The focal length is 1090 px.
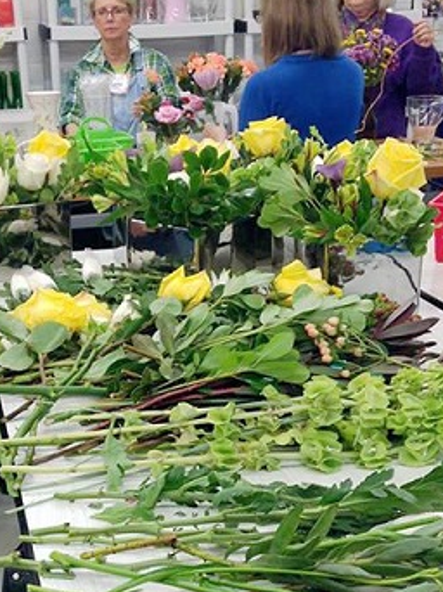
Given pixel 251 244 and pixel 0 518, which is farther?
pixel 0 518

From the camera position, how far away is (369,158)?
189 cm

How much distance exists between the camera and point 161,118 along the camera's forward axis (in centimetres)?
293

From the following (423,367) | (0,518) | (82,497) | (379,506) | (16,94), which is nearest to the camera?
(379,506)

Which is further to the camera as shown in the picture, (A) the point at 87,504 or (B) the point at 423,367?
(B) the point at 423,367

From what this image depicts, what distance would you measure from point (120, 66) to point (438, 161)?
4.51 feet

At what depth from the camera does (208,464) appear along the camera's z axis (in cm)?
131

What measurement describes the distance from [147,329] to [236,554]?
546 mm

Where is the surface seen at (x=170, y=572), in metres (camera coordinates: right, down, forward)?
(-0.05, 0.26, 1.01)

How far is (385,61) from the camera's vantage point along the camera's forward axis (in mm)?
4213

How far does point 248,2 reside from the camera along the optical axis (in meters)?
5.58

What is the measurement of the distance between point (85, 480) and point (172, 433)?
132mm

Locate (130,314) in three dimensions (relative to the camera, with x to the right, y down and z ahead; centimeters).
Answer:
(-13, 3, 161)

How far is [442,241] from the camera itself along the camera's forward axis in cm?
256

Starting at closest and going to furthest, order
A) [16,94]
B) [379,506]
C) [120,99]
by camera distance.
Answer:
1. [379,506]
2. [120,99]
3. [16,94]

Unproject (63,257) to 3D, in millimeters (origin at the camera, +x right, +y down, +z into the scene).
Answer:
(-328, -80, 2267)

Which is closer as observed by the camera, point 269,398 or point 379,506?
point 379,506

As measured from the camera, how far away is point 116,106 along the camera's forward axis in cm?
430

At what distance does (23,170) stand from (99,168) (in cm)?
15

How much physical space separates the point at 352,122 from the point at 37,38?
2776 millimetres

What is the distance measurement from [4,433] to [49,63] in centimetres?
438

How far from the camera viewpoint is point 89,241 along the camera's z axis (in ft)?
9.95

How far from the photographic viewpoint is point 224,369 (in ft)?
4.90
